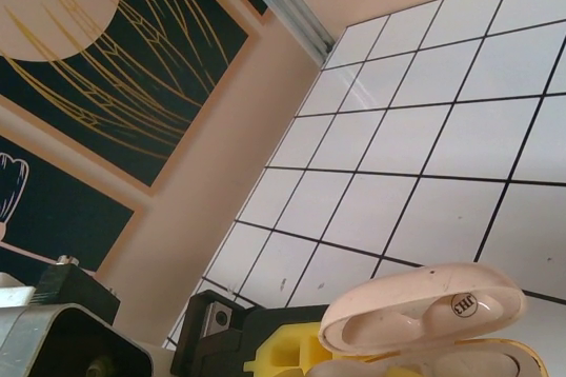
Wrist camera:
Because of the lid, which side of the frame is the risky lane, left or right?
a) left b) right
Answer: b)
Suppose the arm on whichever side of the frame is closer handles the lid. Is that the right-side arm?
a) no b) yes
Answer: b)
